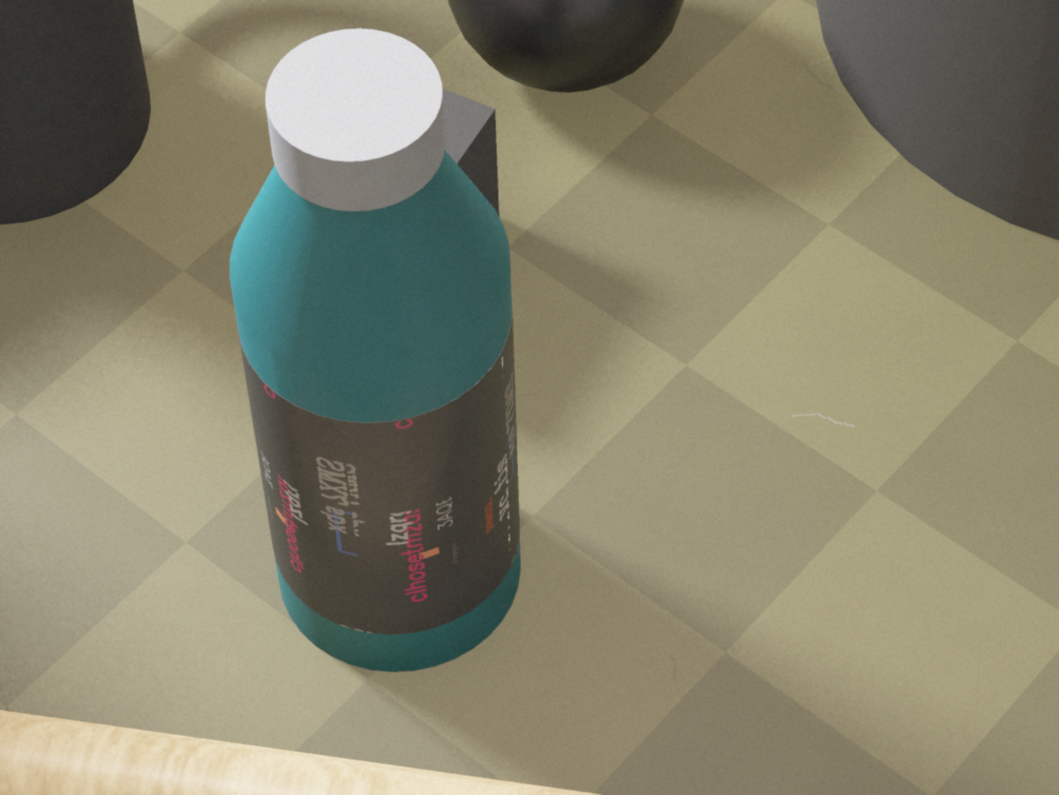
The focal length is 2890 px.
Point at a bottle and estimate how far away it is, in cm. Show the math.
Position in the image: (379, 361)
Endpoints: (242, 356), (513, 344)
Size in the image = √((513 - 242)² + (356 - 344)²) = 271 px
True size ≈ 5.0 cm
Depth = focal length × true size / size in the image = 2890 × 5.0 / 271 = 53.3 cm
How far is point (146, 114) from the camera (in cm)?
68.0
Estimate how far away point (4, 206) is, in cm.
66.1
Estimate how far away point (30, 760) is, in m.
0.554
